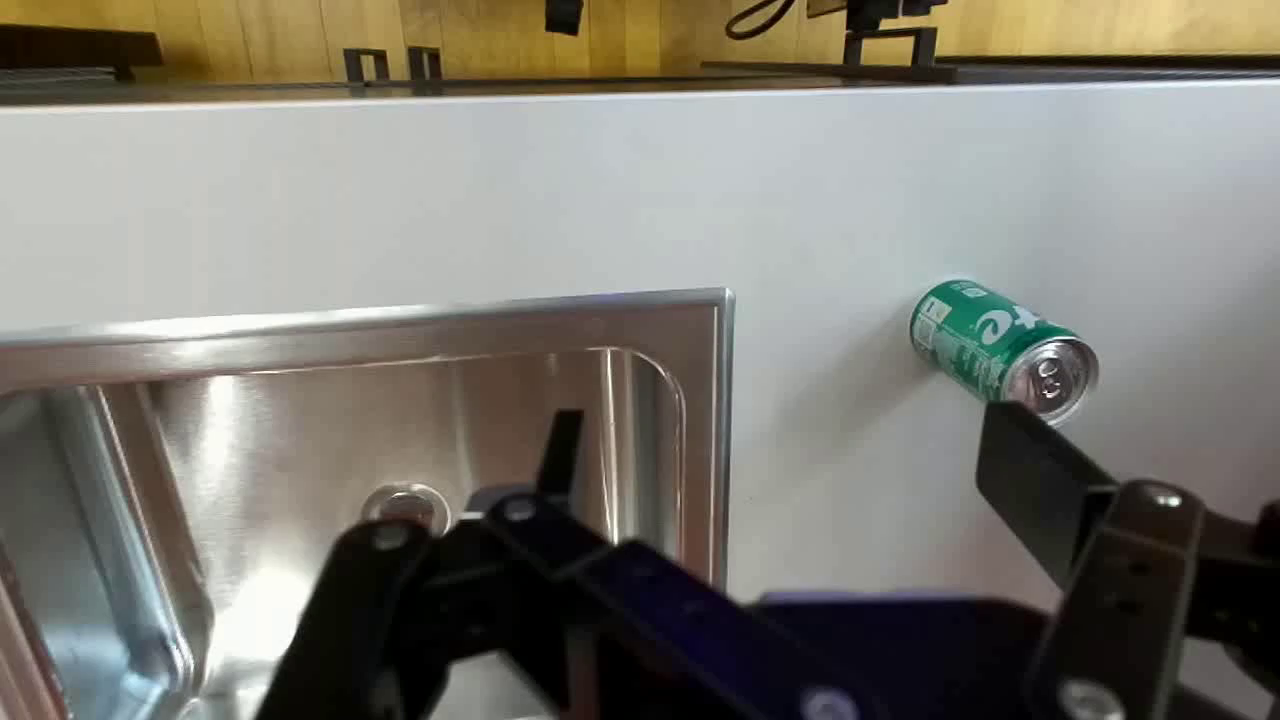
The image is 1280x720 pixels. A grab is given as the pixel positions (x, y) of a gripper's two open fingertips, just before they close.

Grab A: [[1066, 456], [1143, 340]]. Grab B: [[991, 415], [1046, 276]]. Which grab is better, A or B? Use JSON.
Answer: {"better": "B", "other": "misses"}

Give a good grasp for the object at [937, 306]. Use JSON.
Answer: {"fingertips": [[950, 405], [1072, 308]]}

